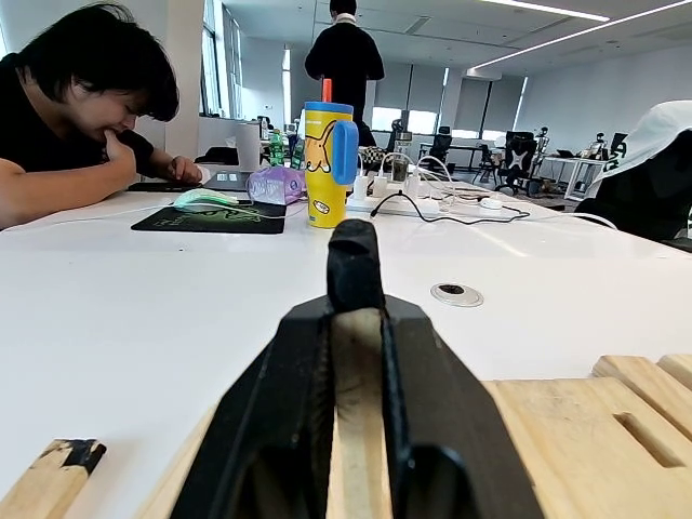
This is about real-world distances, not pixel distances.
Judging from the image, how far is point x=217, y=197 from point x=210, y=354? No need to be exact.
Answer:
471 mm
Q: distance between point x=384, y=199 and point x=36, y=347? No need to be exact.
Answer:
631 mm
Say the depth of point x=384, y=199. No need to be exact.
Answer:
735 mm
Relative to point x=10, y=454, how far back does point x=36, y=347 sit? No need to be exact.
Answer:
72 mm
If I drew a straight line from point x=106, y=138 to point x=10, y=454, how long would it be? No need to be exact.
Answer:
755 mm
